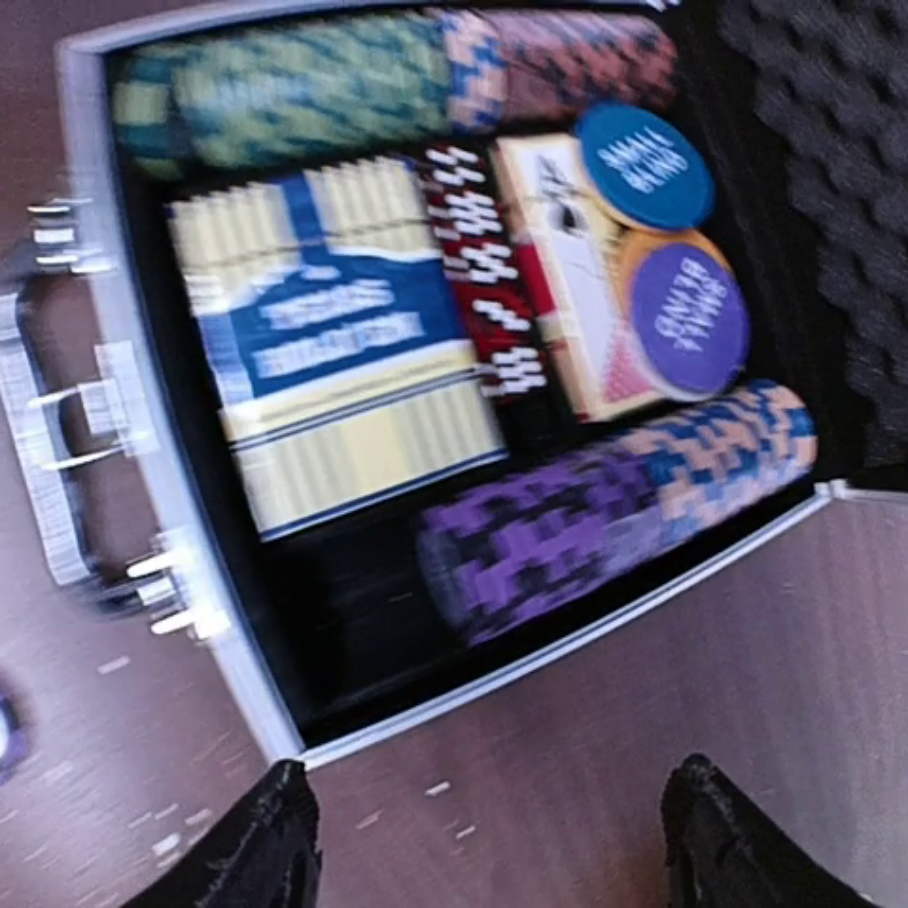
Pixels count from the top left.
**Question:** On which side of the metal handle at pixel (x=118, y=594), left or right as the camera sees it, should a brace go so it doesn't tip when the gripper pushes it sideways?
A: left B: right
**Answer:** A

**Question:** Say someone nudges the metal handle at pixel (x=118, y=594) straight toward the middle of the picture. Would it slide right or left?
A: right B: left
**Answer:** A

